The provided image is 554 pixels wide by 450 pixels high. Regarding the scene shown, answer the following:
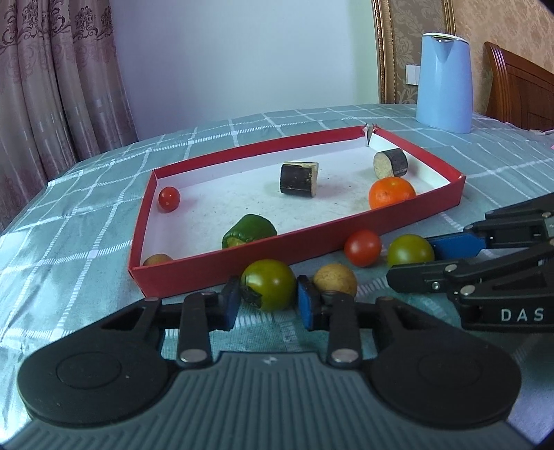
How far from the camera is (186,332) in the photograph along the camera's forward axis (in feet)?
0.233

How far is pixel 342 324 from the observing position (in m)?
0.077

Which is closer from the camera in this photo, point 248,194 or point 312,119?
point 248,194

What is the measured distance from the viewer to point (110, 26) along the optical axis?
86.5 centimetres

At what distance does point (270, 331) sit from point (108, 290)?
0.472 ft

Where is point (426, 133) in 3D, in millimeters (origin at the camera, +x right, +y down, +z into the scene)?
(328, -180, 450)

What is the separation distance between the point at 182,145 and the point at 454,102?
618 mm

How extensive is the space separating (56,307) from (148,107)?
127.8cm

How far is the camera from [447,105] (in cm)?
44.8

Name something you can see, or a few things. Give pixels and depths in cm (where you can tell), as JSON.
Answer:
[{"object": "red tray", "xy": [242, 266]}, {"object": "green tomato", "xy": [268, 289], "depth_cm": 14.1}]

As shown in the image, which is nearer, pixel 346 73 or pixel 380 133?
pixel 380 133

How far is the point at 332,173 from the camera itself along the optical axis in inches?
12.37

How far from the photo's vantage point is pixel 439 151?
1.179 ft

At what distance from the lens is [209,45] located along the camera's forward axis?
98.5 cm

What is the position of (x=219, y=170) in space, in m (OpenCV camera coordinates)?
(-0.067, -0.065, 0.332)

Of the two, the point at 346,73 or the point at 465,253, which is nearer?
the point at 465,253

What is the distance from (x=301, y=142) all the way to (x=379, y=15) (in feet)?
3.075

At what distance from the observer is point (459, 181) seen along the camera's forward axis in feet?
0.690
